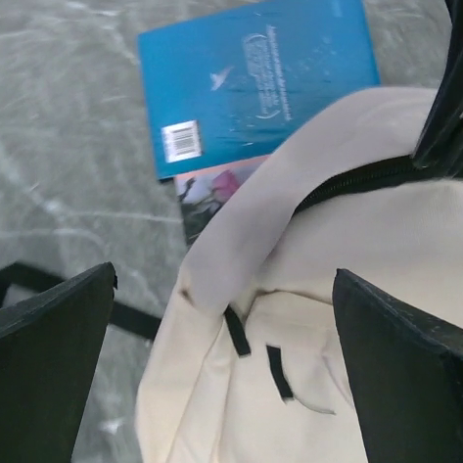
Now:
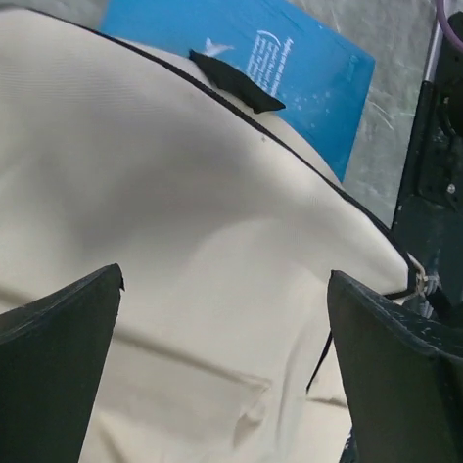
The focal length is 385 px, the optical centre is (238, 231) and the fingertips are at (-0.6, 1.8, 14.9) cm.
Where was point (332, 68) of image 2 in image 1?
[318, 17]
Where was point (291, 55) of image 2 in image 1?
[279, 37]
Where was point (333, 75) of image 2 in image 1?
[323, 21]
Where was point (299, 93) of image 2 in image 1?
[301, 58]
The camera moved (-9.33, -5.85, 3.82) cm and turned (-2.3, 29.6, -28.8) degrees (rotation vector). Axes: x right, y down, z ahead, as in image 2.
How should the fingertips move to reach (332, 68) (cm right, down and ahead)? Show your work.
In image 1: (318, 17)
Lens distortion: small
Corrected for the turn = (318, 17) rotated by (2.3, -29.6, 28.8) degrees = (221, 21)
Disparity in x = 221 − 332 = -111 px
Pixels from centre = 221 − 238 = -17 px
Depth = (focal length × move right − pixels from centre × move ahead) / disparity = (385 × (-9.33) − (-17) × 3.82) / (-111) = (-3592.05 − (-64.94)) / (-111) = -3527.11 / (-111) = 31.8 cm
Right of the camera = (x − centre x) × depth / focal length = (332 − 238) × 31.8 / 385 = 7.8 cm
Down from the camera = (y − centre y) × depth / focal length = (68 − 231) × 31.8 / 385 = -13.5 cm
From the fingertips = (right, down, depth) − fingertips = (7.8, -13.5, 31.8) − (-0.6, 1.8, 14.9) = (8.4, -15.3, 16.9) cm
Between the fingers? no
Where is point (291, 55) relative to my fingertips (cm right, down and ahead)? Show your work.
In image 1: (279, 37)
Lens distortion: small
Corrected for the turn = (279, 37) rotated by (2.3, -29.6, 28.8) degrees = (180, 10)
Disparity in x = 180 − 291 = -111 px
Pixels from centre = 180 − 238 = -58 px
Depth = (focal length × move right − pixels from centre × move ahead) / disparity = (385 × (-9.33) − (-58) × 3.82) / (-111) = (-3592.05 − (-221.56)) / (-111) = -3370.49 / (-111) = 30.4 cm
Right of the camera ≈ 4.2 cm
Down from the camera ≈ -14.1 cm
From the fingertips = (right, down, depth) − fingertips = (4.2, -14.1, 30.4) − (-0.6, 1.8, 14.9) = (4.8, -15.9, 15.5) cm
Between the fingers? no
